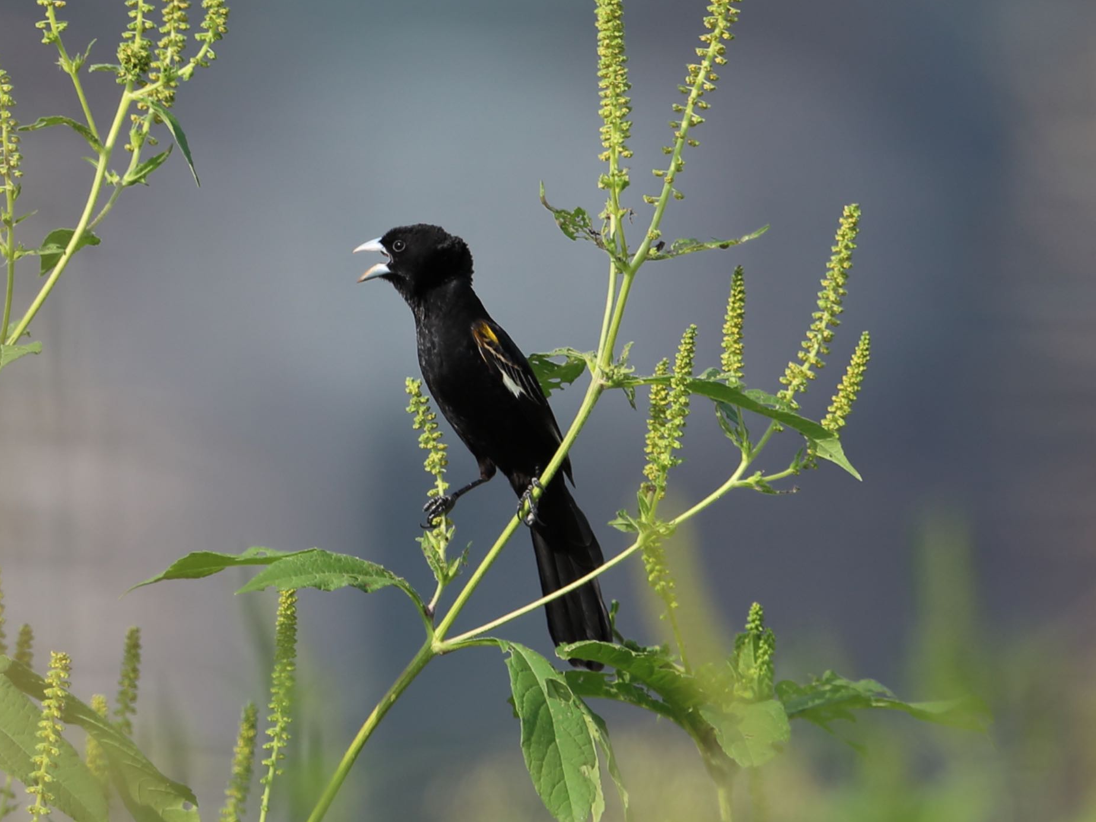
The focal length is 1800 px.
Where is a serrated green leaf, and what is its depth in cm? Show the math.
Pixel: (779, 415)
Opposite edges: (628, 378), (859, 476)
Apparent size = √((859 - 628)² + (476 - 378)²) = 251 px
True size ≈ 9.0 cm
Distance from the camera = focal length × true size / apparent size = 1800 × 9.0 / 251 = 64.5 cm
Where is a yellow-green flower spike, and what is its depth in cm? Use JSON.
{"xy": [1, 94], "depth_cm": 66.7}
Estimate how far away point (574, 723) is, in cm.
61.6
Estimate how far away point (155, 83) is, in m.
0.672
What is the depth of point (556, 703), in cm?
62.1
